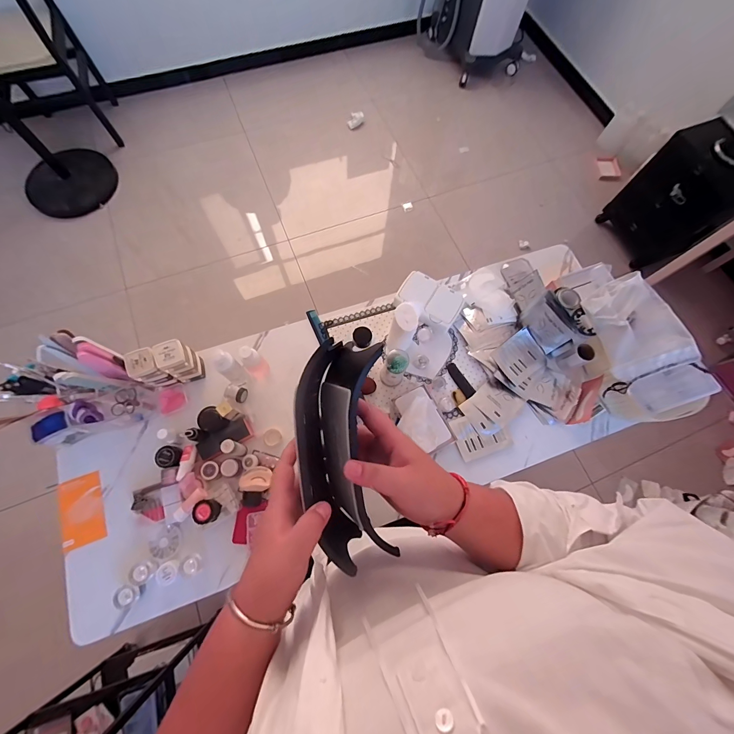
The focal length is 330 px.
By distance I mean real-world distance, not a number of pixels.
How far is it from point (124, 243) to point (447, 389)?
1895 mm

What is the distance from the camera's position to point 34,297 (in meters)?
1.61

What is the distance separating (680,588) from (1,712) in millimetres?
2063

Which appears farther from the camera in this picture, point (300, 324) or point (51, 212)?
point (51, 212)

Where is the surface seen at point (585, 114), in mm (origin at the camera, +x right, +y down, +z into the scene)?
(1324, -1530, 2032)

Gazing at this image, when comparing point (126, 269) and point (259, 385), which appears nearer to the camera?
point (259, 385)

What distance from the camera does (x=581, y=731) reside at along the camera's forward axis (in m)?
0.17

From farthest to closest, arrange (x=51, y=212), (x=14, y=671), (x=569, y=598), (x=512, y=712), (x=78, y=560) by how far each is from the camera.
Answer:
1. (x=51, y=212)
2. (x=14, y=671)
3. (x=78, y=560)
4. (x=569, y=598)
5. (x=512, y=712)

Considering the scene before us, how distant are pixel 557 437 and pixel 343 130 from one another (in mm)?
2363

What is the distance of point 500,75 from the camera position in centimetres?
208.8

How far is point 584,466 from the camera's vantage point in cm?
138.9

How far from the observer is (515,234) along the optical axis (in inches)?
72.18

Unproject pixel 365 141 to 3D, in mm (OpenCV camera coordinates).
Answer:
(-12, -1452, 2159)

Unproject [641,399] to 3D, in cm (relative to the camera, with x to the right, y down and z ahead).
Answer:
(54.6, 6.4, 66.5)

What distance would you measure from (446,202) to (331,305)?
2.714 feet

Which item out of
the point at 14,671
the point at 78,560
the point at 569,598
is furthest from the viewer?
the point at 14,671

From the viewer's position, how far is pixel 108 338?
59.44 inches

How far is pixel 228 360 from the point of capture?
57.6 centimetres

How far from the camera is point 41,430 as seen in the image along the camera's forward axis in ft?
1.87

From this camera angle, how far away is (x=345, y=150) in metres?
2.28

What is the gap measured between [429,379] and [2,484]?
1.78 meters

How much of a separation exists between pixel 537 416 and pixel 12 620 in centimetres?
195.3

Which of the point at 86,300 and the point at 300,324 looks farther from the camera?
the point at 86,300
